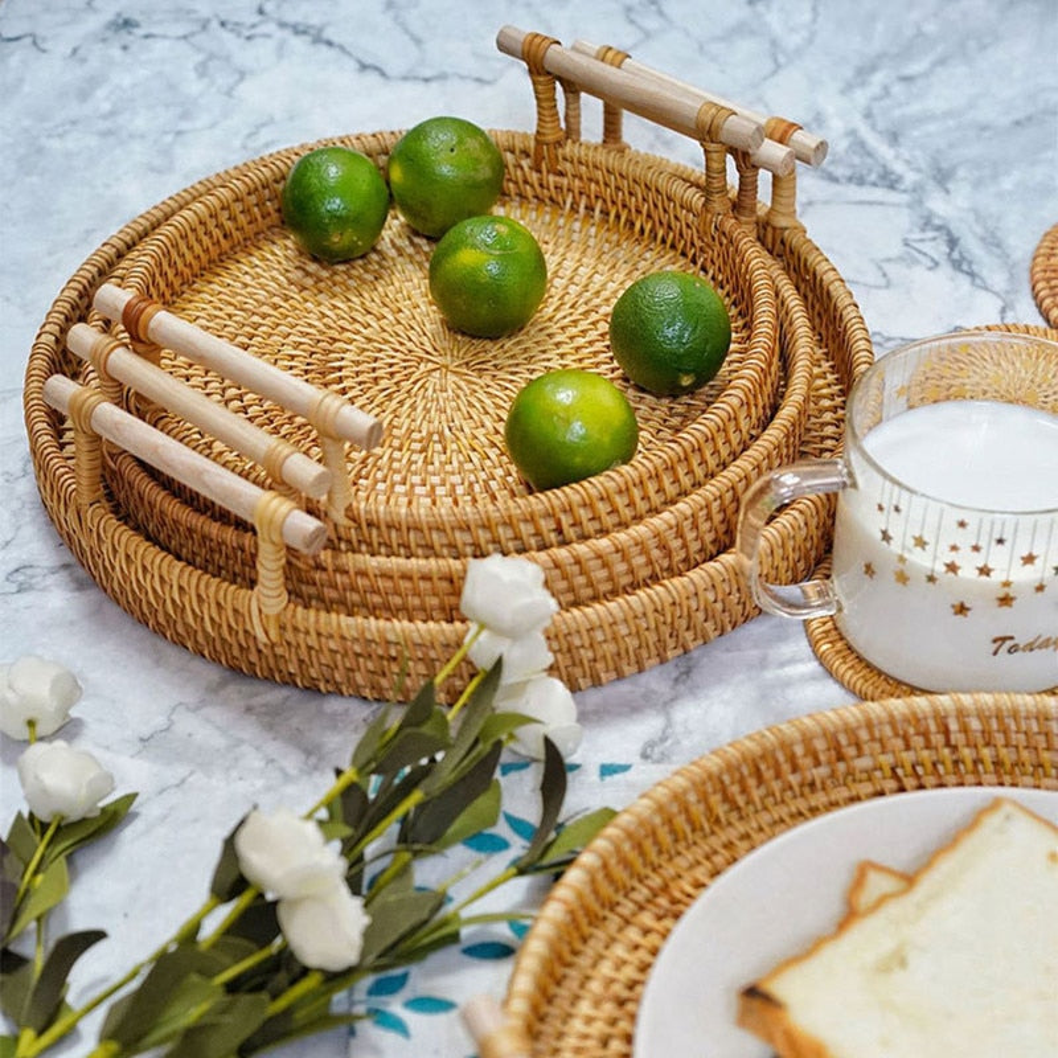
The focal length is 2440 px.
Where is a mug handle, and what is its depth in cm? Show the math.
Pixel: (758, 519)
Edges: (780, 616), (792, 463)
Apparent size = √((792 − 780)² + (616 − 463)²) = 153 px
True size ≈ 5.0 cm
Distance = focal length × true size ÷ apparent size = 2440 × 5.0 ÷ 153 = 79.7 cm
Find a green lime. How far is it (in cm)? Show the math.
Pixel: (569, 427)
Edges: (507, 442), (634, 413)
Apparent size = √((634 − 507)² + (442 − 413)²) = 130 px
True size ≈ 4.4 cm
Distance = focal length × true size ÷ apparent size = 2440 × 4.4 ÷ 130 = 82.6 cm
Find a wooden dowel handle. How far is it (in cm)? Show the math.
Pixel: (244, 368)
Edges: (95, 294), (381, 437)
Apparent size = √((381 − 95)² + (437 − 294)²) = 320 px
True size ≈ 10.5 cm
Distance = focal length × true size ÷ apparent size = 2440 × 10.5 ÷ 320 = 80.1 cm
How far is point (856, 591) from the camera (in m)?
0.80
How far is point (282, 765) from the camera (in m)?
0.80
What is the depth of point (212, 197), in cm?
96.3
